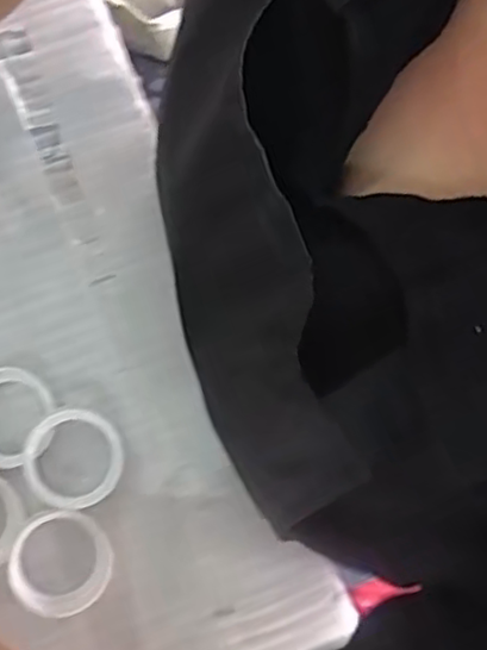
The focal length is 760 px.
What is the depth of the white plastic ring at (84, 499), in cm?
41.3
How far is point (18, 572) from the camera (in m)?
0.40
